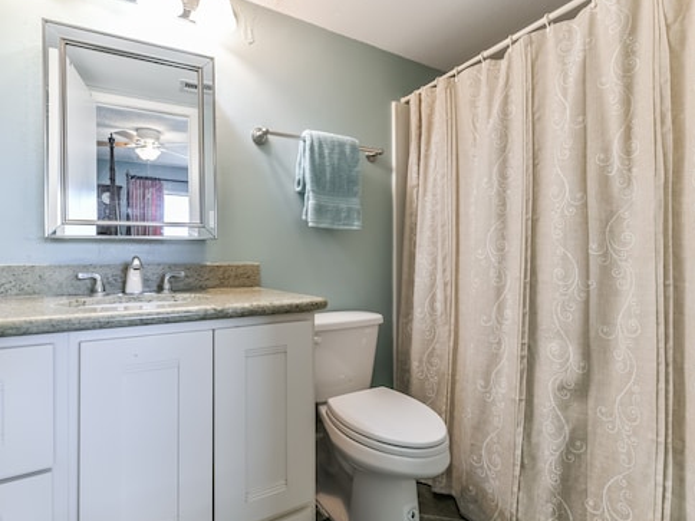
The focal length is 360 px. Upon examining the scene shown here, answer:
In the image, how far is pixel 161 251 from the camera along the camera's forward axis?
4.36 feet

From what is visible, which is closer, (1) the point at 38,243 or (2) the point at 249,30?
(1) the point at 38,243

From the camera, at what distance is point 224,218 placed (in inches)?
57.1

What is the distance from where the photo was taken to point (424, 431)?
1191mm

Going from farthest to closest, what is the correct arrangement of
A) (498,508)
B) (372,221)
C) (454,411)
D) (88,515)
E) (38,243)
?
(372,221)
(454,411)
(498,508)
(38,243)
(88,515)

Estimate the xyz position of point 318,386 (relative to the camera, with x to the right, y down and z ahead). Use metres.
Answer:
(-0.13, 0.53, 1.48)

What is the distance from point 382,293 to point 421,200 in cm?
52

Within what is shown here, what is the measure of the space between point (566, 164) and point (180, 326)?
4.24ft

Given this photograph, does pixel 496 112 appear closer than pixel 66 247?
No

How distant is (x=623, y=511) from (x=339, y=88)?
6.26ft

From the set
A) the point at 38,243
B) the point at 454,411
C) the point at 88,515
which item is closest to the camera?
the point at 88,515

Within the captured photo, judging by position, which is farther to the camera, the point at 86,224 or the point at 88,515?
the point at 86,224

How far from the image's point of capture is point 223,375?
36.8 inches

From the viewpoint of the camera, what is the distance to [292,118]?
5.32 ft

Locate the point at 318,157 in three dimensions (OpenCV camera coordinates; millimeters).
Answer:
(-141, -461, 1589)

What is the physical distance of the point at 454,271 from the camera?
5.29 feet

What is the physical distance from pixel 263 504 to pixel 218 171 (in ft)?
3.90

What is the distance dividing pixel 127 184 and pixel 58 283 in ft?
1.34

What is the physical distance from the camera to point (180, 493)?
0.87 metres

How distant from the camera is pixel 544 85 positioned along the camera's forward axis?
1325 mm

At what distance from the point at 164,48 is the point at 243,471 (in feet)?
4.91

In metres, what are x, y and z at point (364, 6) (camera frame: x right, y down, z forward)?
(0.06, -1.10, 1.56)

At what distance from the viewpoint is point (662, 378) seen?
1.02 m
